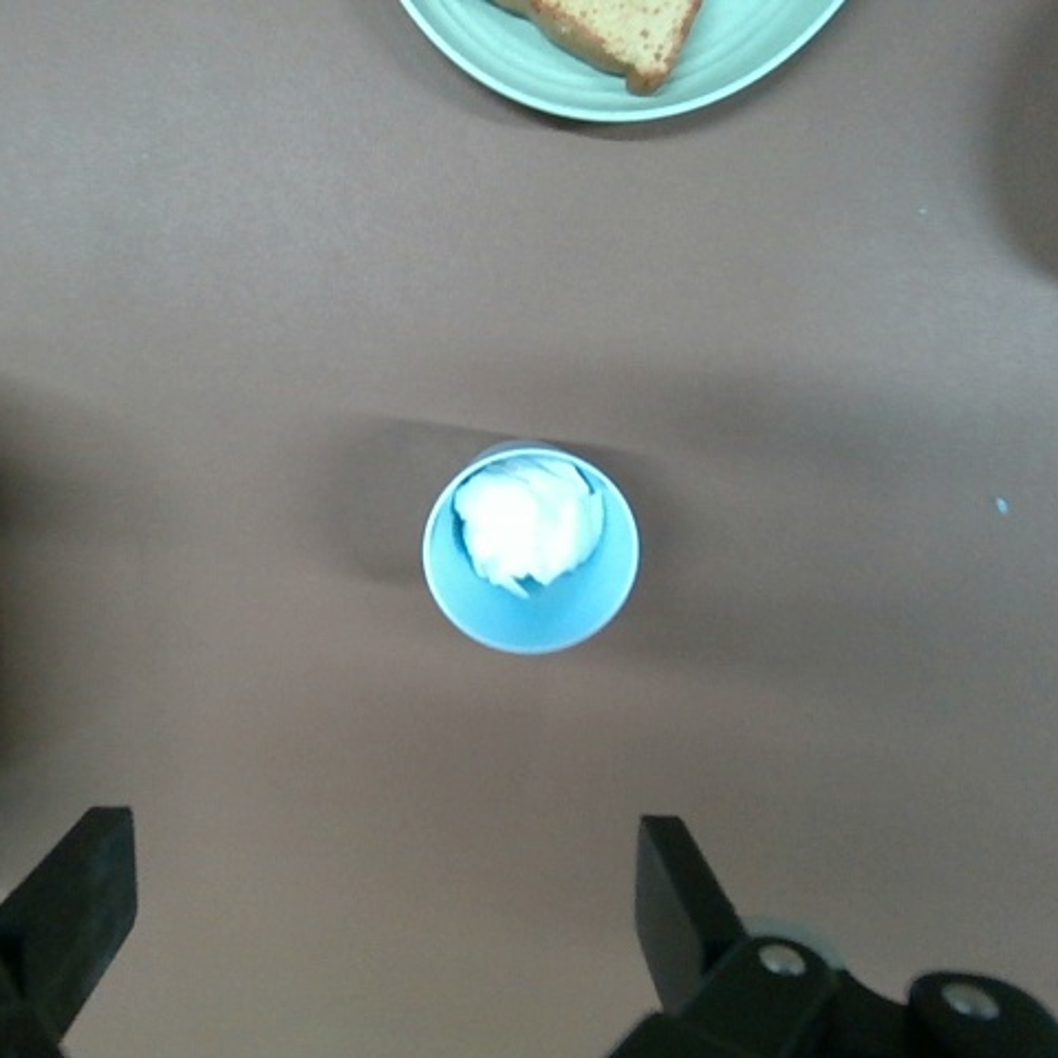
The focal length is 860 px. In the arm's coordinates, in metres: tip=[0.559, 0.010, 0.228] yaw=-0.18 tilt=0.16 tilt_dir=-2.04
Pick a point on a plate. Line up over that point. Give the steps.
Plate: at (746, 38)
Where the gripper would land: (433, 598)
Error right in the image: about 0.120 m
Error up in the image: about 0.205 m
Image right, in the arm's axes = (cos(yaw), sin(yaw)) = (cos(-0.18), sin(-0.18)) = (0.984, -0.179)
Image up, in the arm's axes = (-sin(yaw), cos(yaw)) = (0.179, 0.984)
Move = error right * image right + error up * image up = 0.120 * (0.984, -0.179) + 0.205 * (0.179, 0.984) = (0.155, 0.180) m
Goal = tip + move = (0.559, 0.010) + (0.155, 0.180) = (0.714, 0.190) m
Length of the move = sqrt(0.155^2 + 0.180^2) = 0.238 m
Lined up before the move (within 0.02 m)? 0.238 >= 0.02, so no
